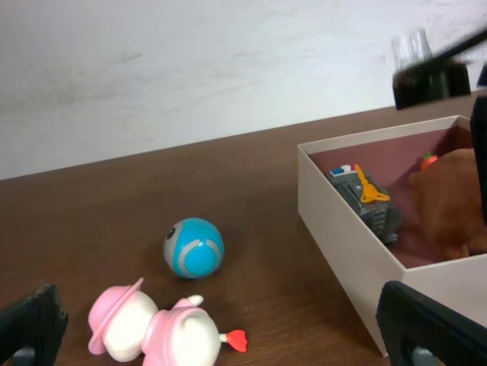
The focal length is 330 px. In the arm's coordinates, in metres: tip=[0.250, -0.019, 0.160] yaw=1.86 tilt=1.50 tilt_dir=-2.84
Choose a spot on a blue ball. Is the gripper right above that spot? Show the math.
Blue ball: at (193, 240)
Where the gripper would land: below the image
Error right in the image ≈ -0.044 m
Error up in the image ≈ 0.168 m
Image right, in the arm's axes = (cos(yaw), sin(yaw)) = (cos(1.86), sin(1.86)) = (-0.285, 0.958)
Image up, in the arm's axes = (-sin(yaw), cos(yaw)) = (-0.958, -0.285)
Move = error right × image right + error up × image up = -0.044 × (-0.285, 0.958) + 0.168 × (-0.958, -0.285) = (-0.148, -0.090) m
New position = tip + move = (0.250, -0.019) + (-0.148, -0.090) = (0.102, -0.109) m
Distance to move = √((-0.148)² + (-0.090)²) = 0.173 m
Lined up (within 0.02 m)? 0.173 ≥ 0.02, so no
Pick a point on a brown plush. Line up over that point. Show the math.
Brown plush: at (444, 184)
Where the gripper would land: below the image
Error right in the image ≈ 0.196 m
Error up in the image ≈ 0.202 m
Image right, in the arm's axes = (cos(yaw), sin(yaw)) = (cos(1.86), sin(1.86)) = (-0.285, 0.958)
Image up, in the arm's axes = (-sin(yaw), cos(yaw)) = (-0.958, -0.285)
Move = error right × image right + error up × image up = 0.196 × (-0.285, 0.958) + 0.202 × (-0.958, -0.285) = (-0.249, 0.130) m
New position = tip + move = (0.250, -0.019) + (-0.249, 0.130) = (0.001, 0.111) m
Distance to move = √((-0.249)² + 0.130²) = 0.281 m
Lined up already (within 0.02 m)? 0.281 ≥ 0.02, so no
